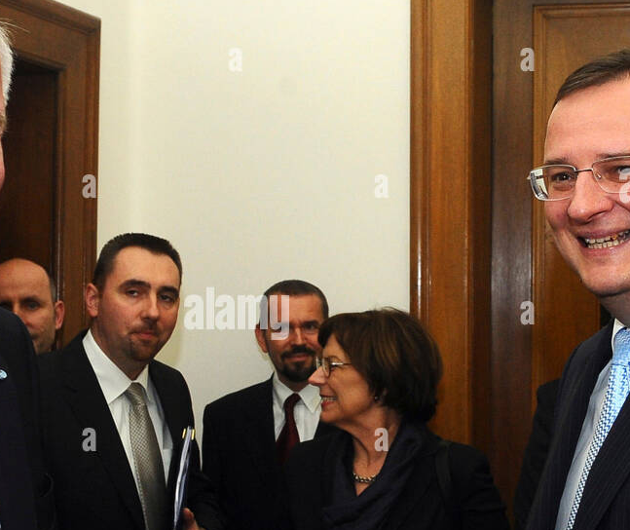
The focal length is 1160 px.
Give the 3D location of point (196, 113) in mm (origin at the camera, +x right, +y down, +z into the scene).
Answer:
(-396, -501, 3874)

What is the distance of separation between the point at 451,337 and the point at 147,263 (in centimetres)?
97

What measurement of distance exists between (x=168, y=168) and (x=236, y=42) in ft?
1.52

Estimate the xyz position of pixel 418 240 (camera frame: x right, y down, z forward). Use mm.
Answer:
(314, -74, 3589)

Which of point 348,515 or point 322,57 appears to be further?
point 322,57

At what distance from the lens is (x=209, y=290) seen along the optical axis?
3.79 m

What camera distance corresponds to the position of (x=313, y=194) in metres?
3.74

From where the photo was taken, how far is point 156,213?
153 inches

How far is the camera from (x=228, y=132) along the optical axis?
3.83 m

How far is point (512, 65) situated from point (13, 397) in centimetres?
262

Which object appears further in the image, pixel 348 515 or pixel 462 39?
pixel 462 39

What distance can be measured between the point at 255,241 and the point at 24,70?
2.94ft

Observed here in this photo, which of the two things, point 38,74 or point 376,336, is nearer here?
point 376,336

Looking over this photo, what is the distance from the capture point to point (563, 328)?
366 cm

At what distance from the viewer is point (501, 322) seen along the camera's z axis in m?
3.70

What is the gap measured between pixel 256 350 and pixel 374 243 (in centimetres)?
53

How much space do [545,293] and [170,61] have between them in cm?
145

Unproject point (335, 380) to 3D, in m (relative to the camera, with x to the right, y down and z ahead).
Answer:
(0.05, 0.30, 2.96)

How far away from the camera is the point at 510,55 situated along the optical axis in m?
3.79

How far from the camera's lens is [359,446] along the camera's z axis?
9.78 ft

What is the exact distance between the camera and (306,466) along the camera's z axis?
9.69 feet
